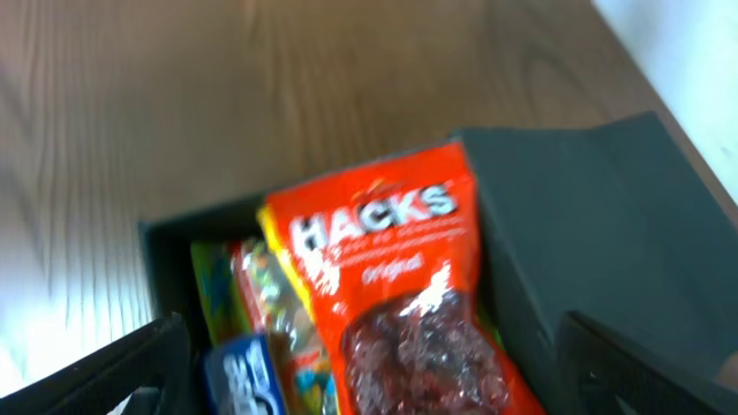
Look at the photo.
From where the picture was taken, pixel (452, 218) is about 0.203 m away.
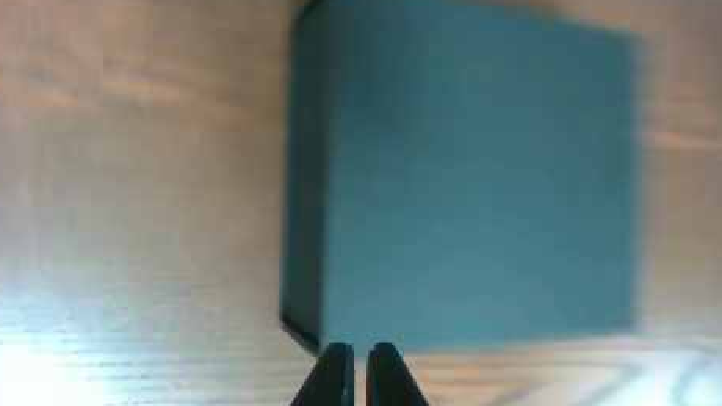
From where the picture was taken, pixel (359, 292) is about 0.243 m away.
